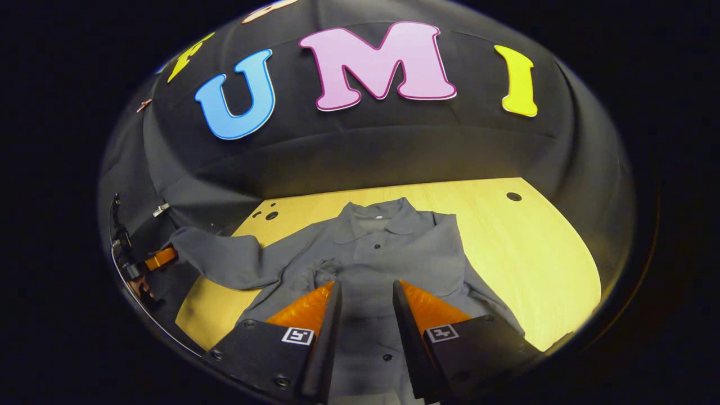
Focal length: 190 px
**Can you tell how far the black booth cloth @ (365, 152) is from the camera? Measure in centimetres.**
51.5 cm.

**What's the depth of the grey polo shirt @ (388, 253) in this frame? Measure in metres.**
0.374 m.

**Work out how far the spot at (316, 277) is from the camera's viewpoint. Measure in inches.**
13.6 in.

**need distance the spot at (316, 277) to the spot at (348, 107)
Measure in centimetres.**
46.5 cm.

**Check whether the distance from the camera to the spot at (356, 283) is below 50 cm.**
Yes.

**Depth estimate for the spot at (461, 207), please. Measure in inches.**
18.0 in.

